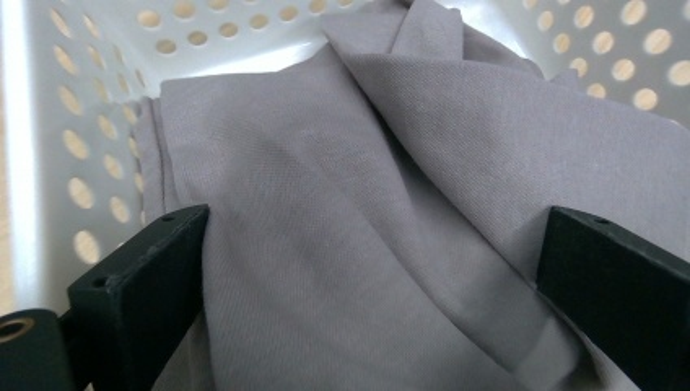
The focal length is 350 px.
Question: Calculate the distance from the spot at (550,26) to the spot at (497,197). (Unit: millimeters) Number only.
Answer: 167

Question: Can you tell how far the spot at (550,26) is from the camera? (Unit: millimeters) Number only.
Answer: 205

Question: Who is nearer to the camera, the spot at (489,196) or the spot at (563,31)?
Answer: spot at (489,196)

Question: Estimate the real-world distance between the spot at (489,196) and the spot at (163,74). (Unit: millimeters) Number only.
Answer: 174

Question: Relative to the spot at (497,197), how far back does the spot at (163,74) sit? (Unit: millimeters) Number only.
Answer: 88

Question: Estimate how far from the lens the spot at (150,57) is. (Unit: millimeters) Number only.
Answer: 176

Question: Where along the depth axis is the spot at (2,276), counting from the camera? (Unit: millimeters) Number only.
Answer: 155

